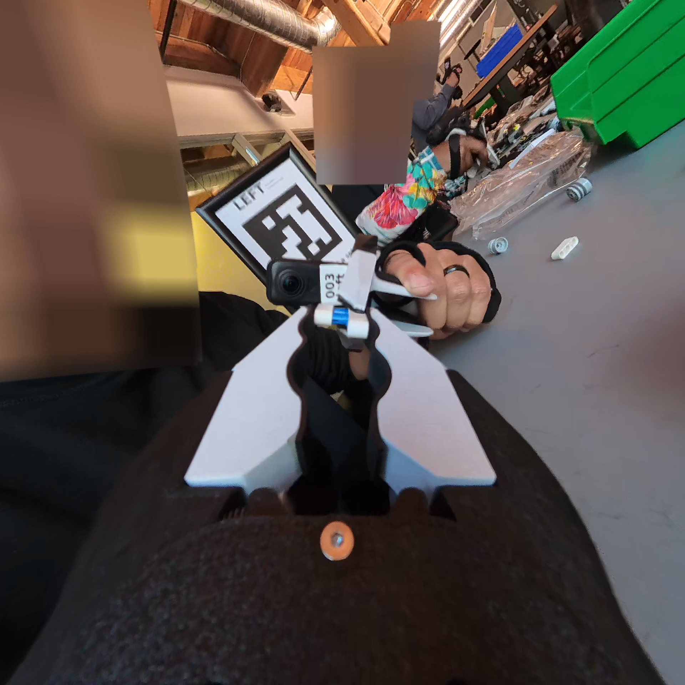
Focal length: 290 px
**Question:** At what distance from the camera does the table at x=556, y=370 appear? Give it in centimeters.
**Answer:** The table at x=556, y=370 sits about 17.6 cm away.

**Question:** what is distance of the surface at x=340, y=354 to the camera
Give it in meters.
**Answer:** About 0.485 m from the camera.

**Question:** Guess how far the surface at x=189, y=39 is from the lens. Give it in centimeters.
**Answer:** Close to 295.8 cm.

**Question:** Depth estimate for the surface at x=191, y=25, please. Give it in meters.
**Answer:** Roughly 2.839 m from the viewpoint.

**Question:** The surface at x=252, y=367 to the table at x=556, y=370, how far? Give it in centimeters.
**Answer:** Estimated: 18.0 cm.

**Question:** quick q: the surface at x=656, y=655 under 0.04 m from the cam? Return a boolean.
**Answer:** False

